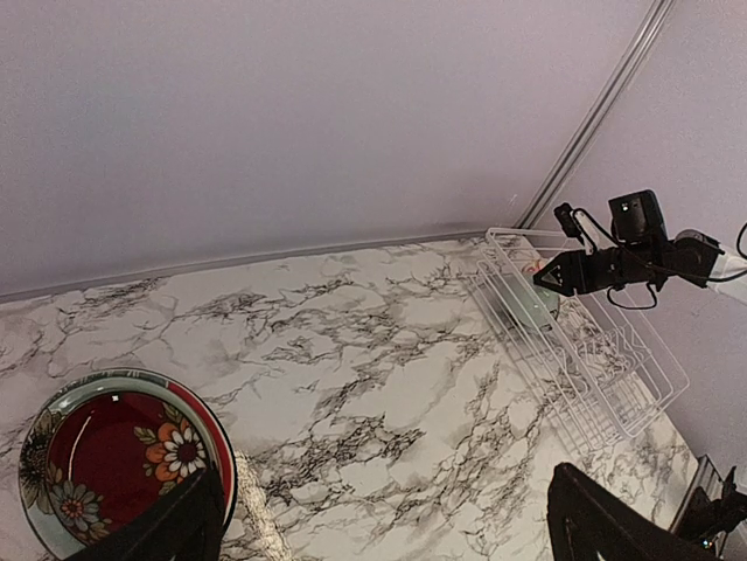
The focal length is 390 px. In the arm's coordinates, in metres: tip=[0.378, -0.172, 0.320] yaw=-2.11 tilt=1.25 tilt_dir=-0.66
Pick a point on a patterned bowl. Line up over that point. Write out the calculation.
Patterned bowl: at (123, 433)
Spot straight below the gripper: below the picture
Error right in the picture ≈ -0.160 m
Error up in the picture ≈ 0.090 m
Picture right, in the arm's axes = (cos(yaw), sin(yaw)) = (cos(-2.11), sin(-2.11)) = (-0.513, -0.858)
Picture up, in the arm's axes = (-sin(yaw), cos(yaw)) = (0.858, -0.513)
Move = error right × picture right + error up × picture up = -0.160 × (-0.513, -0.858) + 0.090 × (0.858, -0.513) = (0.159, 0.091) m
Target = tip + move = (0.378, -0.172) + (0.159, 0.091) = (0.537, -0.081) m
Length of the move = √(0.159² + 0.091²) = 0.183 m
Lined up already (within 0.02 m)? 0.183 ≥ 0.02, so no
